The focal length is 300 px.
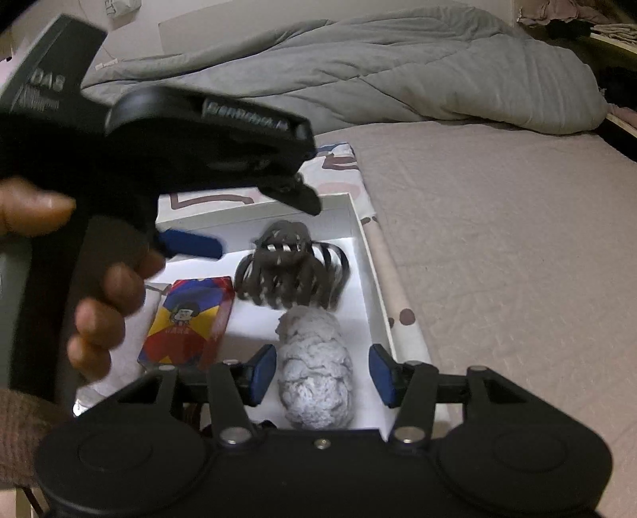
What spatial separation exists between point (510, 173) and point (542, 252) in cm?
19.7

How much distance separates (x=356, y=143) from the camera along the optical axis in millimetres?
492

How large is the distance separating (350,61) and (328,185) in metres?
0.367

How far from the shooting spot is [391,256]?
26.5cm

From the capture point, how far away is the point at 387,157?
17.52 inches

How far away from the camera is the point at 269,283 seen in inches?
9.07

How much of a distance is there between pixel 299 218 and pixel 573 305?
0.958ft

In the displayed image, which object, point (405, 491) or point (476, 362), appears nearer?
point (405, 491)

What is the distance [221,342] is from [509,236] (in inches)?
12.57

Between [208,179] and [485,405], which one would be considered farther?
[208,179]

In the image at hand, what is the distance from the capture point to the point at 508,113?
513 mm

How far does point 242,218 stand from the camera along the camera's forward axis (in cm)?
28.0

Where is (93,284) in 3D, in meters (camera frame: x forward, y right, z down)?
(0.089, -0.090, 0.003)

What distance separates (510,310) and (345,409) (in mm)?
191

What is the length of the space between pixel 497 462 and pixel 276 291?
0.203m

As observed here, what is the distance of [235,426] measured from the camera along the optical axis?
5.8 cm

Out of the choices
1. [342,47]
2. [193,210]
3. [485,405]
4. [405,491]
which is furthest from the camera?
[342,47]

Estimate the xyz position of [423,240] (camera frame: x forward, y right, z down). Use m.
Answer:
(0.303, 0.104, -0.039)

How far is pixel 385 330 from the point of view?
0.526 feet

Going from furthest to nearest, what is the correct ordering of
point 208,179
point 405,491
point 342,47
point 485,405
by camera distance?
1. point 342,47
2. point 208,179
3. point 485,405
4. point 405,491

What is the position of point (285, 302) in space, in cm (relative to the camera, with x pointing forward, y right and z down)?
(22.9, -3.1, 2.0)

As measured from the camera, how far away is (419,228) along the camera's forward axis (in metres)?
0.317

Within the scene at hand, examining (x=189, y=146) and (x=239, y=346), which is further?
(x=239, y=346)
